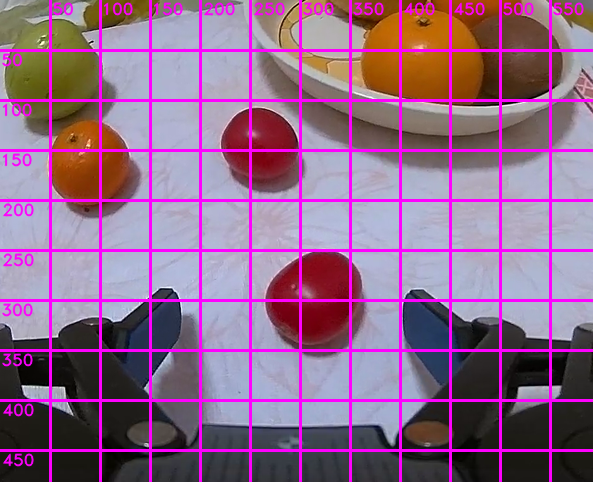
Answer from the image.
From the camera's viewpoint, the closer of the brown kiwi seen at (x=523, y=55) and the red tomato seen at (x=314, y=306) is the red tomato.
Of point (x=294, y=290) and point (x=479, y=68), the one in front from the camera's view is point (x=294, y=290).
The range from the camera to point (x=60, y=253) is 18.4 cm.
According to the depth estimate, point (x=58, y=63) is 20.1 cm from the camera.
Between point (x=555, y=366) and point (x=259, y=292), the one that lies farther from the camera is point (x=259, y=292).
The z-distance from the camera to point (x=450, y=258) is 18.4 cm.
